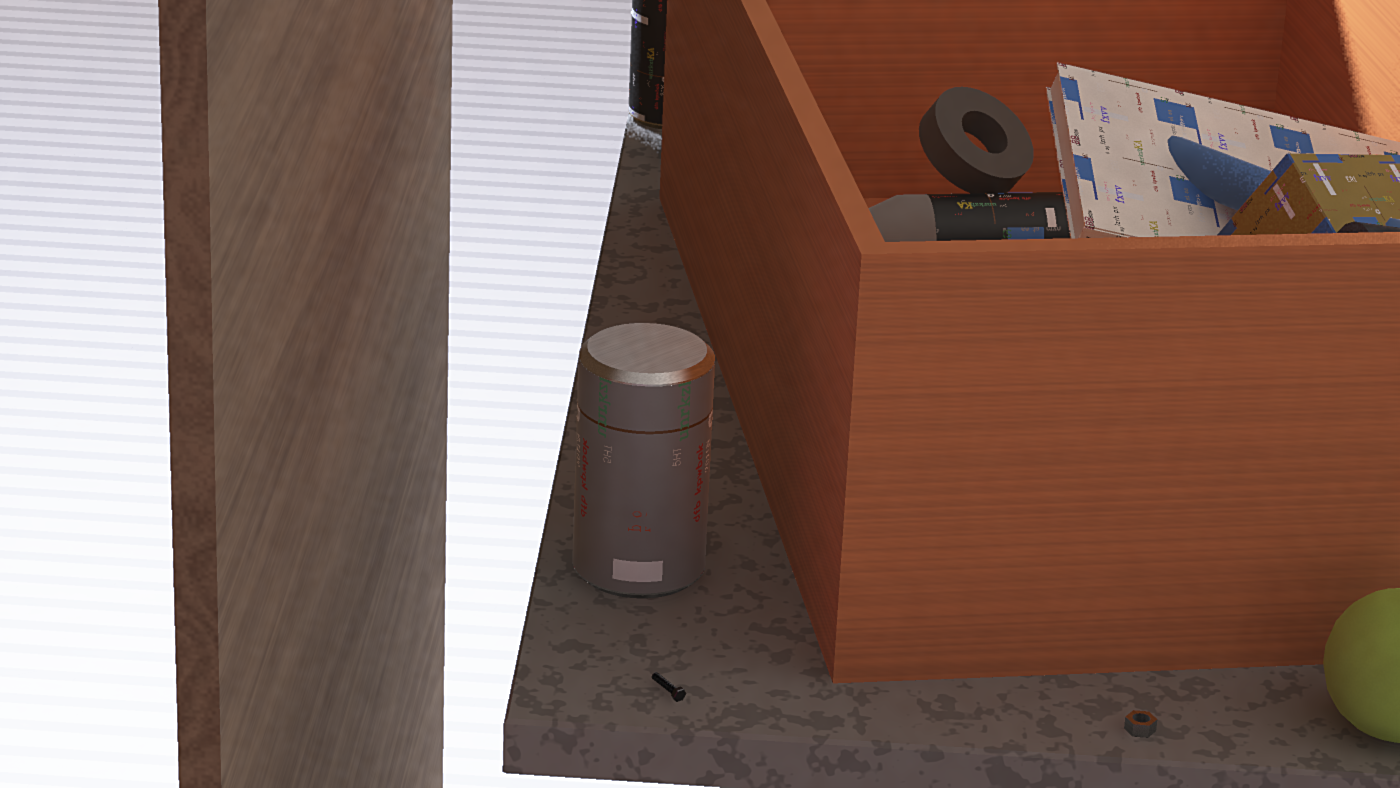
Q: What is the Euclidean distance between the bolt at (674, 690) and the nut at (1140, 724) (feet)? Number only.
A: 0.7
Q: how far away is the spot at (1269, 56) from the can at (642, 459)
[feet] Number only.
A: 2.2
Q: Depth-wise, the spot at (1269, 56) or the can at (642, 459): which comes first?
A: can at (642, 459)
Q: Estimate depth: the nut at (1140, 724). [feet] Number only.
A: 5.3
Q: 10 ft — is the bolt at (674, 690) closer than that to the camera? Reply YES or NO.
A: YES
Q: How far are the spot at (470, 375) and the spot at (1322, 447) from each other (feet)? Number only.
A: 7.0
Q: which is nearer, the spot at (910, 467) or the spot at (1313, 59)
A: spot at (910, 467)
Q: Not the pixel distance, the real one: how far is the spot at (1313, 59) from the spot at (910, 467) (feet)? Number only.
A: 2.1
